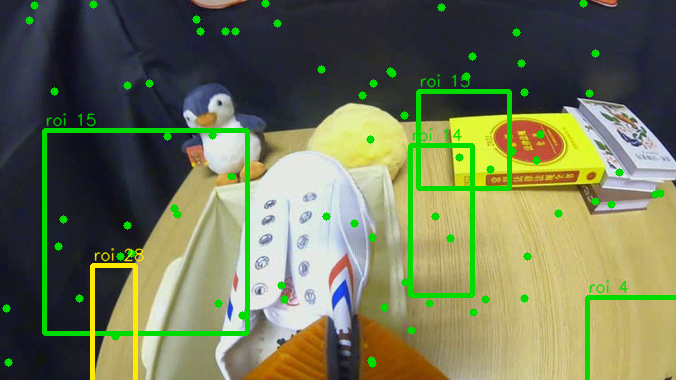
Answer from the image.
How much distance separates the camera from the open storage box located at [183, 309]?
9 in.

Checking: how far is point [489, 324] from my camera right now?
11 in.

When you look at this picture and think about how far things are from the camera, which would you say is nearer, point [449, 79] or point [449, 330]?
Point [449, 330].

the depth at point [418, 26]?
20 in.

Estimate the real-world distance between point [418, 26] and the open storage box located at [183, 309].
27 in.

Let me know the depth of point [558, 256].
12 in.

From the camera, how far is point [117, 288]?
29 in.

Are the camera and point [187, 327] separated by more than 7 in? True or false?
True.

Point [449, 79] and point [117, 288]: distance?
49 in.

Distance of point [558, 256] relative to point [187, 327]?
18 in.

